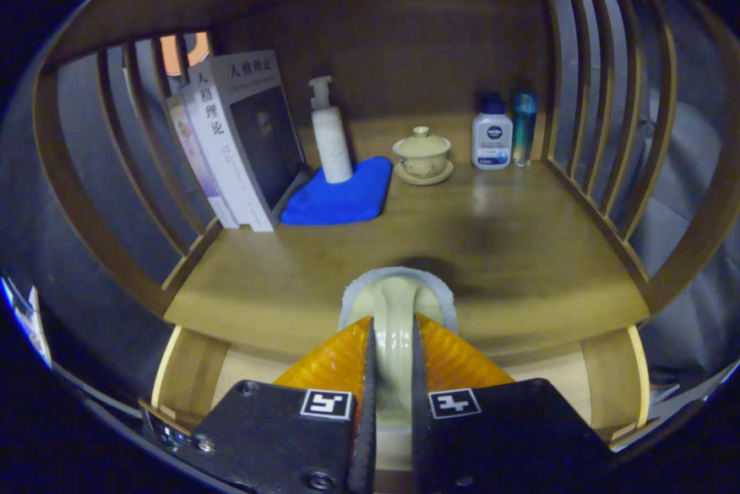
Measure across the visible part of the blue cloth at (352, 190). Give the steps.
Physical span ≈ 13.9 cm
Endpoints: (288, 200), (387, 186)
Span in the image = √((387 - 288)² + (200 - 186)²) = 100 px
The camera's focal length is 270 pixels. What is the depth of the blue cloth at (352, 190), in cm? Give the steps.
Distance from the camera = focal length · physical span / span in the image = 270 · 13.9 / 100 = 37.5 cm
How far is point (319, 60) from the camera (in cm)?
34.5
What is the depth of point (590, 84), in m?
0.229
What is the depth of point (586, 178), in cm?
29.5
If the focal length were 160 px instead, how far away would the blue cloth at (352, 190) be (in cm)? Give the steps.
Distance from the camera = focal length · physical span / span in the image = 160 · 13.9 / 100 = 22.2 cm
